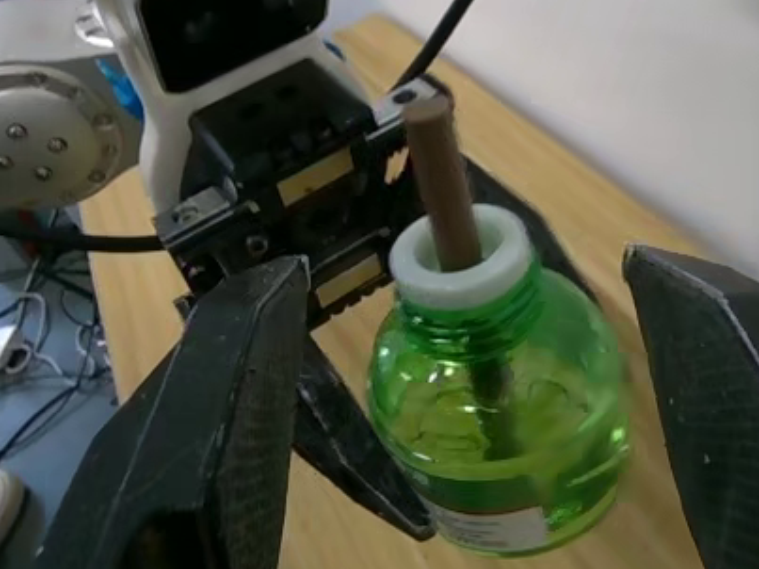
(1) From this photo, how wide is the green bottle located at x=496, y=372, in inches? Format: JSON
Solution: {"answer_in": 1.6}
